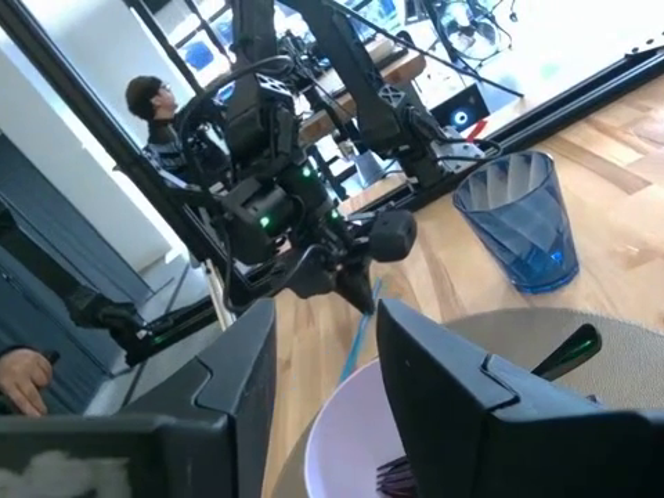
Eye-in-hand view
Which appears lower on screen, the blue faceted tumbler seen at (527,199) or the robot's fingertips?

The robot's fingertips

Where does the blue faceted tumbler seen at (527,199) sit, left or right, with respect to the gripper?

Right

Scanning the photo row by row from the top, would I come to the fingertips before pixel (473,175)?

No

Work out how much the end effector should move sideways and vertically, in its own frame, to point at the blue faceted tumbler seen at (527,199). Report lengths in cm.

18.1 cm right, 3.8 cm down

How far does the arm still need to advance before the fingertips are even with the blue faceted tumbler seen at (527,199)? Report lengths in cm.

26.2 cm

